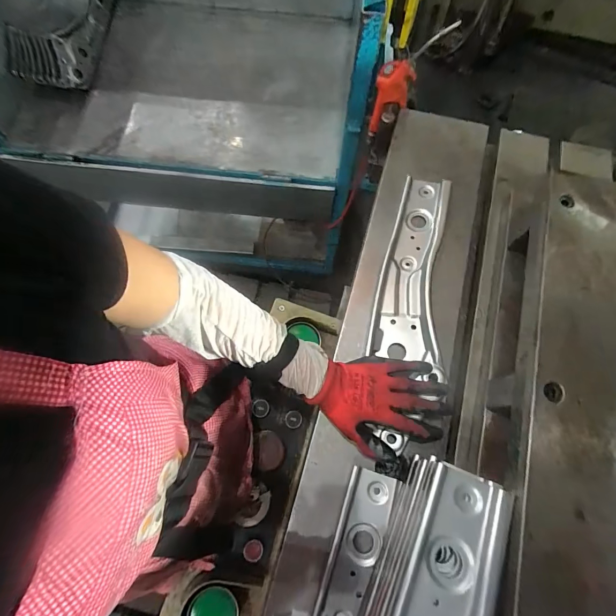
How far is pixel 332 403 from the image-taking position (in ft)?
1.417

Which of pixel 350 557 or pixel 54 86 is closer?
pixel 350 557

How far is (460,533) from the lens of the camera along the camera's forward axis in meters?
0.331

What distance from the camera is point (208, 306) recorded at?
1.235 ft

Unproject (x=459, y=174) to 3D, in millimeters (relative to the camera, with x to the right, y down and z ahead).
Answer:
(258, -227, 573)

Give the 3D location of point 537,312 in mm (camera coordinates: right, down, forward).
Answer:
(260, 5, 381)

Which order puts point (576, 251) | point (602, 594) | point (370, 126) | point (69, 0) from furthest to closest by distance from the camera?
point (69, 0) > point (370, 126) > point (576, 251) > point (602, 594)

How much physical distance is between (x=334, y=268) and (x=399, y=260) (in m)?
0.893

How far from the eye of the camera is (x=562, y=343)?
36.9cm

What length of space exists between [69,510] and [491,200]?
68.6 cm

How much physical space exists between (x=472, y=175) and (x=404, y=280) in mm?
222

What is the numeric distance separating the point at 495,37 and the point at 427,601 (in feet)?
8.285

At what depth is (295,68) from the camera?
104.1cm

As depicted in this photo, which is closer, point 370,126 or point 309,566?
point 309,566

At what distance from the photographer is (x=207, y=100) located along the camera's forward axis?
0.995m

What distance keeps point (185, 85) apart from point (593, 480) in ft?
4.172

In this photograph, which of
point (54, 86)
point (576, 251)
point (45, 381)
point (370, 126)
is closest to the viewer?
point (45, 381)

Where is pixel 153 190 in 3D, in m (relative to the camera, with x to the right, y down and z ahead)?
(-0.460, -0.350, 1.005)

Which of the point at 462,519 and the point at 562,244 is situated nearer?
the point at 462,519

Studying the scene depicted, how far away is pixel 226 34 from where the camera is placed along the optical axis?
1060 millimetres

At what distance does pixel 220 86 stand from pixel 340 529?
1164 mm

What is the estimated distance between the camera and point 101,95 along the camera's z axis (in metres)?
0.996

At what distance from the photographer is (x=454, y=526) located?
0.334 meters
